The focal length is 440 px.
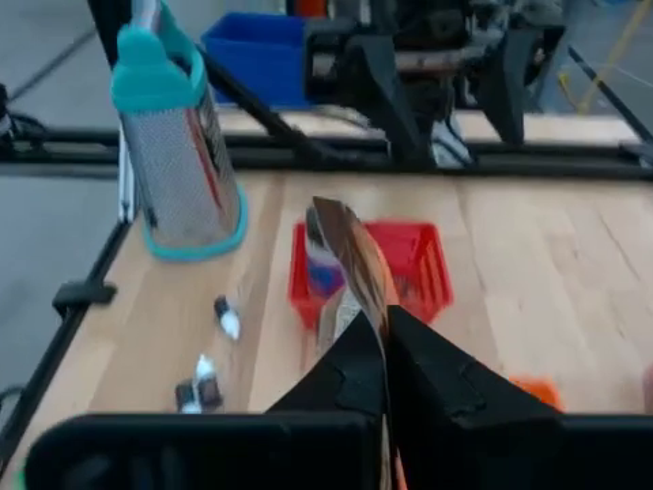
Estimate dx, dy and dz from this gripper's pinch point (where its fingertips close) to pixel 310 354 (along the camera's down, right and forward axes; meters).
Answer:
(0.086, -0.028, 0.316)

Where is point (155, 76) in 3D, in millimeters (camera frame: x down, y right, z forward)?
(-146, -148, 386)

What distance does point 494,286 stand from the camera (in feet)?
1.590

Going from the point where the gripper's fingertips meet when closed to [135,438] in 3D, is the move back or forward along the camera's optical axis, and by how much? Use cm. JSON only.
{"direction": "back", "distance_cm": 7.3}

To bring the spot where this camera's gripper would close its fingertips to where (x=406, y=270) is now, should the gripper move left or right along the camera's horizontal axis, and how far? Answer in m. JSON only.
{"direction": "right", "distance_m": 0.072}

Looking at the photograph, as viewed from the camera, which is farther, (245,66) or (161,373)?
(245,66)

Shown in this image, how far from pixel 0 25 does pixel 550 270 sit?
4223 mm

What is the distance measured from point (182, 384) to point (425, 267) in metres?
0.259

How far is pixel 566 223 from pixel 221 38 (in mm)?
2298

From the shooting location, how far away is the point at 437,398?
6.4 cm

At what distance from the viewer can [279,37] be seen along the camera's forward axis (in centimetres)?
229.5

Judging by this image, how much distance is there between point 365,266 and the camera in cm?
10.2

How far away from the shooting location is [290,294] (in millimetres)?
405

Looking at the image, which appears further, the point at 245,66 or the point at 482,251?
the point at 245,66

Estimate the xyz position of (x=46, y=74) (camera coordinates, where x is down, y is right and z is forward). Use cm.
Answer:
(-106.7, -174.6, 278.0)

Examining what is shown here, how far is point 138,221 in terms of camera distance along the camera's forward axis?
0.563m

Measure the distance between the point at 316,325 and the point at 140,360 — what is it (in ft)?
0.560

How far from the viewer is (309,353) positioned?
42.6cm

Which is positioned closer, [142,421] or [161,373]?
[142,421]

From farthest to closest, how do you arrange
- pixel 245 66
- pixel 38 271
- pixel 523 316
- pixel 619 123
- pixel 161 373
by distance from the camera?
pixel 245 66 > pixel 38 271 > pixel 619 123 > pixel 523 316 > pixel 161 373

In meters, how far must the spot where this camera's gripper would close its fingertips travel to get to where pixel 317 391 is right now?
0.047

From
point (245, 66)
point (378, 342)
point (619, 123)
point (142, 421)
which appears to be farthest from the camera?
point (245, 66)

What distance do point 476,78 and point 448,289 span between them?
184 mm

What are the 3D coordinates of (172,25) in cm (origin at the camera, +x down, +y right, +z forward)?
(-21.9, -15.4, 44.3)

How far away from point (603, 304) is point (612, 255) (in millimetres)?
85

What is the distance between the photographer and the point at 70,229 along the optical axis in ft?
5.781

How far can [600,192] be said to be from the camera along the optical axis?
1.977 feet
